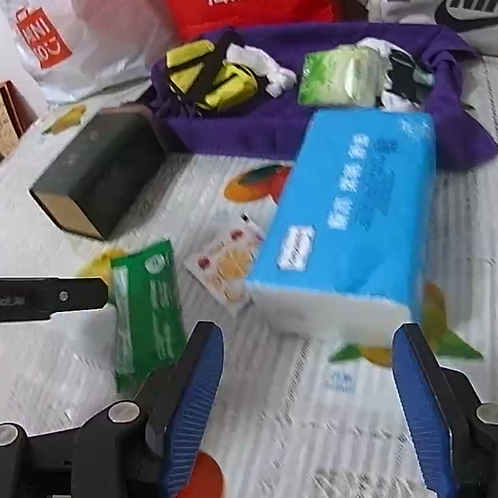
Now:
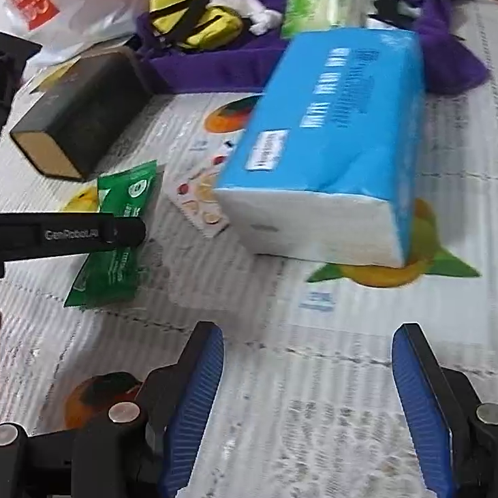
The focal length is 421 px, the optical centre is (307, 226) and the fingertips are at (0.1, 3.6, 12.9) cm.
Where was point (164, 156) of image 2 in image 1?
[186, 224]
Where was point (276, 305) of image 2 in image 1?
[301, 382]
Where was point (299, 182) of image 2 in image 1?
[327, 284]
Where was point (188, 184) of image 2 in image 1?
[208, 258]
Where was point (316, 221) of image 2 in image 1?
[338, 309]
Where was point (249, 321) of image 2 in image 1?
[276, 397]
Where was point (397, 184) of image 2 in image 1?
[414, 281]
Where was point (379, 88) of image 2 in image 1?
[399, 187]
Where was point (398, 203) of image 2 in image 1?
[415, 299]
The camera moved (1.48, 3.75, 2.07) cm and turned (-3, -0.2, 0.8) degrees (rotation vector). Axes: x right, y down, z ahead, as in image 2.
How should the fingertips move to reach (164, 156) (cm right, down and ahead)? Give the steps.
In image 1: (186, 224)
Lens distortion: too large to triangulate
Depth by eye ~ 32.0 cm
Right of the camera ~ -11.5 cm
Down from the camera ~ -5.6 cm
From the fingertips = (right, down, depth) - fingertips = (-11.5, -5.6, 32.0) - (0.1, 3.6, 12.9) = (-11.6, -9.2, 19.1) cm
Between the fingers? no
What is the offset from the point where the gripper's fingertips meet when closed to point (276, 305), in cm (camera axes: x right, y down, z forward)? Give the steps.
In image 1: (301, 382)
Lens distortion: too large to triangulate
Depth by eye ~ 21.4 cm
Right of the camera = (x - centre x) * depth / focal length = (276 - 307) * 21.4 / 421 = -1.6 cm
Down from the camera = (y - centre y) * depth / focal length = (305 - 226) * 21.4 / 421 = 4.0 cm
From the fingertips = (right, down, depth) - fingertips = (-1.6, 4.0, 21.4) - (0.1, 3.6, 12.9) = (-1.7, 0.4, 8.5) cm
Between the fingers? no
